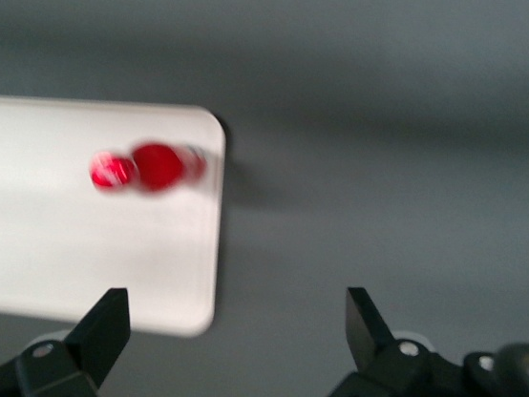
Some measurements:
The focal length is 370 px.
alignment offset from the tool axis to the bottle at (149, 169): Left: 8.1 centimetres, then up: 3.2 centimetres
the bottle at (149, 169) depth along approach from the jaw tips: 16.1 centimetres
